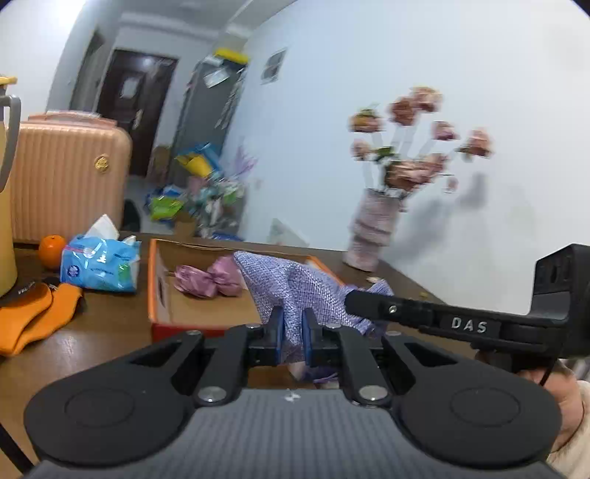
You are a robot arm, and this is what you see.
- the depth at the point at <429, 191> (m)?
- 0.856 metres or so.
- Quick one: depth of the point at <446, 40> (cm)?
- Maybe 73.2 centimetres.
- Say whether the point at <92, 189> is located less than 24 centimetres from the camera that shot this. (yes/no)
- No.
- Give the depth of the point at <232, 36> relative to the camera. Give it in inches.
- I'd say 110.1 inches.
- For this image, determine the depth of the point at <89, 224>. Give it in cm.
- Around 39.8 centimetres.
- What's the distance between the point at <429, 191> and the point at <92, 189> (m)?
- Close to 0.949 metres.
